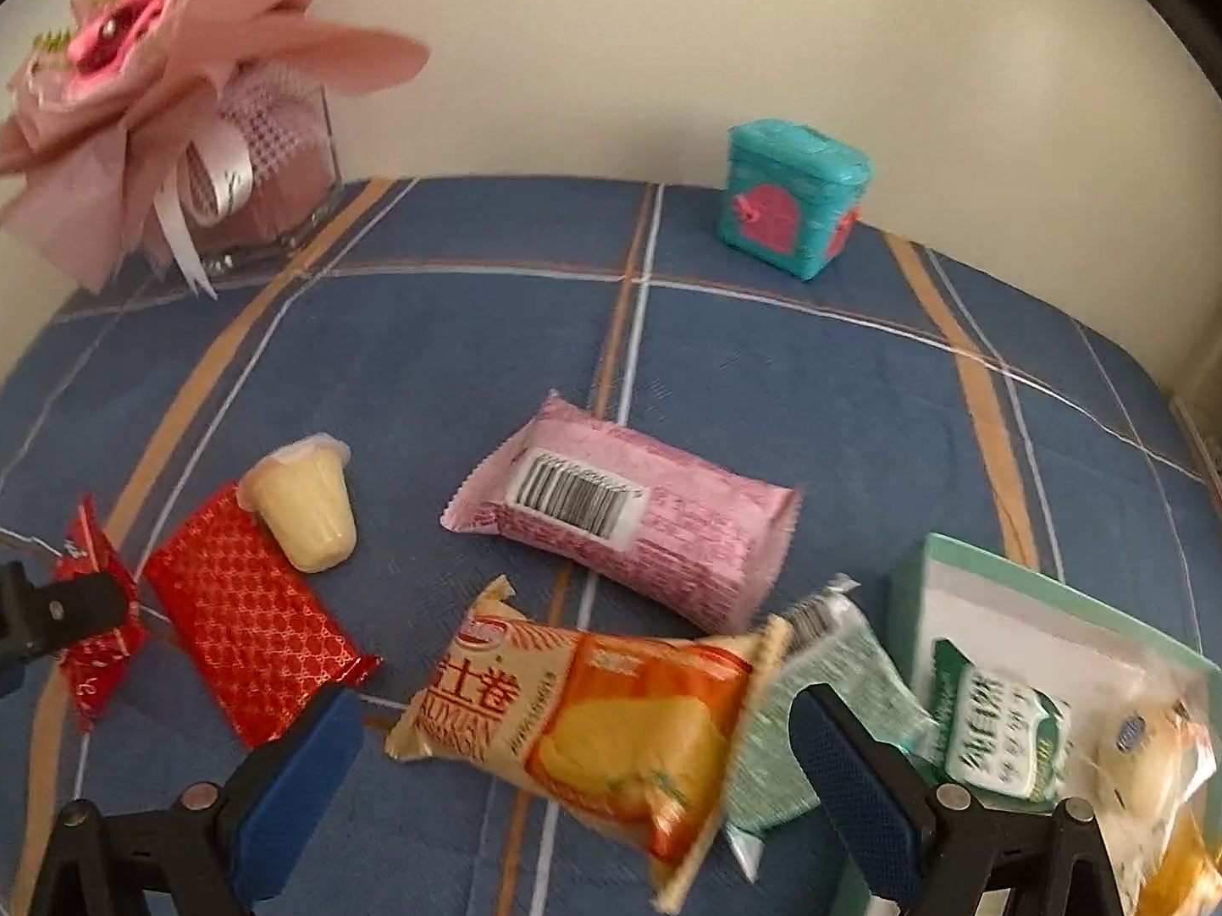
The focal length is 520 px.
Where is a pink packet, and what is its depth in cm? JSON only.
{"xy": [624, 504], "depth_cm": 15.4}
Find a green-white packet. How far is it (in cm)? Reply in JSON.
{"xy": [997, 725], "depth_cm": 12.0}
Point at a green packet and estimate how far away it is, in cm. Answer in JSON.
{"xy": [852, 664], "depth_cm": 12.1}
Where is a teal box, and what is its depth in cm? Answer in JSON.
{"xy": [798, 191], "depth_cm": 22.7}
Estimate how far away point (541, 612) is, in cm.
17.1
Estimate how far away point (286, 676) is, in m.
0.148
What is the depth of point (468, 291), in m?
0.253
